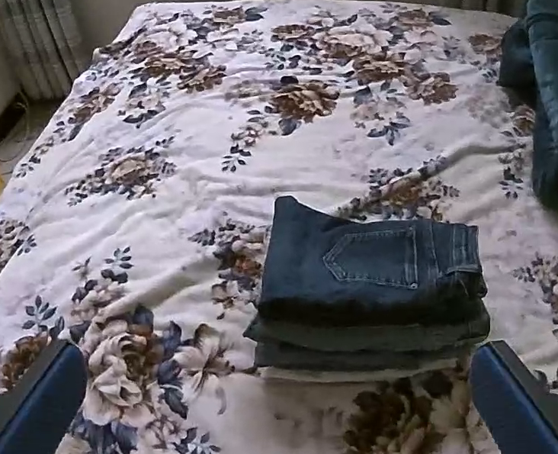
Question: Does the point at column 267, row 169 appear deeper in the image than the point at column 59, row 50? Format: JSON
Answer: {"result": false}

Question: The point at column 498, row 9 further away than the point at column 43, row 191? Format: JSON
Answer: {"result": true}

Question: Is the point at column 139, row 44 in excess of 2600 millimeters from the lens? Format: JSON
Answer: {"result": false}

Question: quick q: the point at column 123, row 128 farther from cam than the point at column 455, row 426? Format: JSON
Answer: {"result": true}

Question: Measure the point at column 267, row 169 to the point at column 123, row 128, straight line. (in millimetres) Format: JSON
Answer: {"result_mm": 391}

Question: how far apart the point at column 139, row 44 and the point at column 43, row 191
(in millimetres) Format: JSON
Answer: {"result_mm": 620}

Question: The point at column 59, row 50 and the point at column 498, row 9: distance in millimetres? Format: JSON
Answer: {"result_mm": 1848}

